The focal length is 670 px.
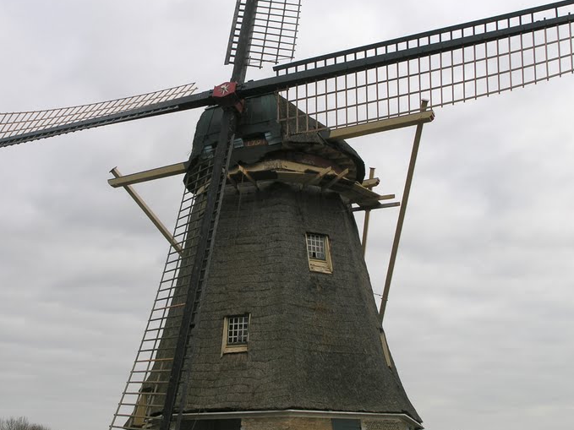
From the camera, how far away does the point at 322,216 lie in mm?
15883

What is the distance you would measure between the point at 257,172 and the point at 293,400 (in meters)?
5.13

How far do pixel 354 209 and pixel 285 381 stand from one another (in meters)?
5.68

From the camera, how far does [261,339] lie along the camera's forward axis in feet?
45.3

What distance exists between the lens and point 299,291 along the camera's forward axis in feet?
47.2

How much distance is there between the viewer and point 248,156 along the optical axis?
1552 centimetres

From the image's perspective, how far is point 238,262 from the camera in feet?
49.1

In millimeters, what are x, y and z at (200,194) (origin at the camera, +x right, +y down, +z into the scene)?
(-2106, -497, 16272)

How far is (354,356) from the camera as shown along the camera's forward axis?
47.0ft

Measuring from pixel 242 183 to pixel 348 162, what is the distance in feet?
8.72

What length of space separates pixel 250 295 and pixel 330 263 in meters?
2.09

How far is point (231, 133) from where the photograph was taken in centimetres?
1551

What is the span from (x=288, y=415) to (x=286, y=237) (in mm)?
3902

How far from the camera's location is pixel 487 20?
557 inches

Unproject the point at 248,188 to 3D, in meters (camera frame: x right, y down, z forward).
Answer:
(-0.90, -0.62, 15.76)

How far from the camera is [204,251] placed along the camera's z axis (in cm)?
1403

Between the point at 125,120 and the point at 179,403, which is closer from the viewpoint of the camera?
the point at 179,403

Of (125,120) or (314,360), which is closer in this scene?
(314,360)

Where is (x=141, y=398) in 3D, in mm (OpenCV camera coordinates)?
(-3327, 4185, 15448)

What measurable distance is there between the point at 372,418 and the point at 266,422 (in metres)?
2.22
